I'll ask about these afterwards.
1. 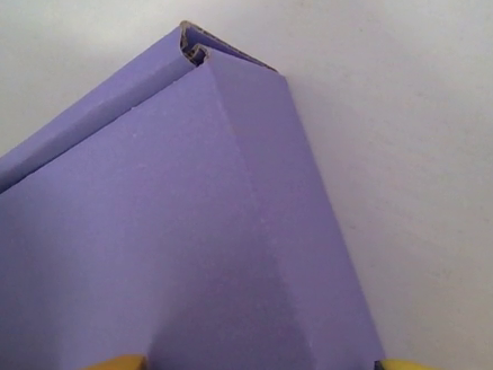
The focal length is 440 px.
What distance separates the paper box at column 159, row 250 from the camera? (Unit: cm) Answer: 9.0 cm
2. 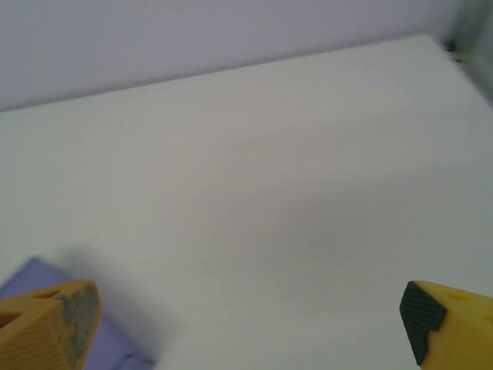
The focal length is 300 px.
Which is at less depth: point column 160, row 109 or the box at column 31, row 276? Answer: the box at column 31, row 276
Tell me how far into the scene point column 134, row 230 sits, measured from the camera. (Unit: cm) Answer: 32.8 cm
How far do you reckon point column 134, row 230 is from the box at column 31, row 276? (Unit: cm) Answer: 9.9 cm
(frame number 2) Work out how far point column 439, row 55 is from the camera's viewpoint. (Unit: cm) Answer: 41.5 cm
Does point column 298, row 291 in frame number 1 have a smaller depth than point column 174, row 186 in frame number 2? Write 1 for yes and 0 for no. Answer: 1
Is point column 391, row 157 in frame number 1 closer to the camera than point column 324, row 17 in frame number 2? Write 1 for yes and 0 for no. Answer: 1
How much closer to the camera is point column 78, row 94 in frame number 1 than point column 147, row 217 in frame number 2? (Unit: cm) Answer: 17.5 cm
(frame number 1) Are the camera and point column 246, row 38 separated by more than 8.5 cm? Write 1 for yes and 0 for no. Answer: 1
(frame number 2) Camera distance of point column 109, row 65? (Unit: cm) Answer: 48.5 cm
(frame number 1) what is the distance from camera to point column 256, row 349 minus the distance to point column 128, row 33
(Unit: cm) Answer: -6.8 cm
